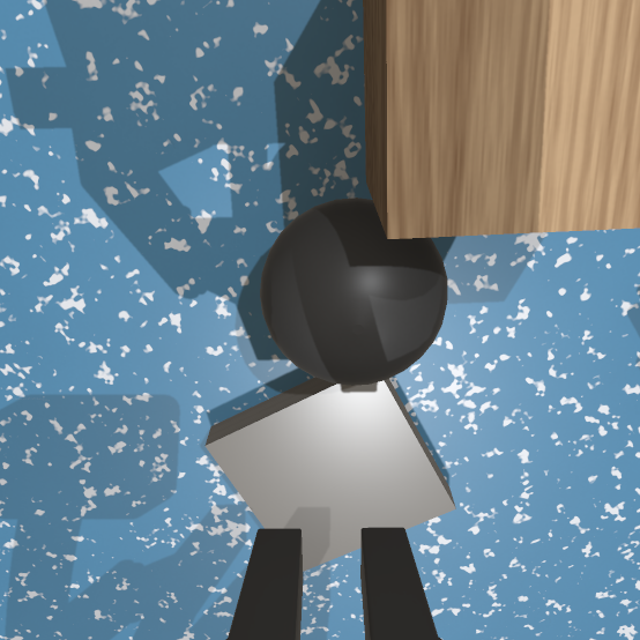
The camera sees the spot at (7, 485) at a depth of 175 millimetres.
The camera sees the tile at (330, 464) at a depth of 161 millimetres.
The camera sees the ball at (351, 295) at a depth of 111 millimetres.
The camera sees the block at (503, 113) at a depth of 87 millimetres.
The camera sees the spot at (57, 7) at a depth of 128 millimetres.
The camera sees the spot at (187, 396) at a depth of 164 millimetres.
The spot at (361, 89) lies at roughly 134 millimetres from the camera.
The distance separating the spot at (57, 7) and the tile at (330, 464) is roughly 124 millimetres.
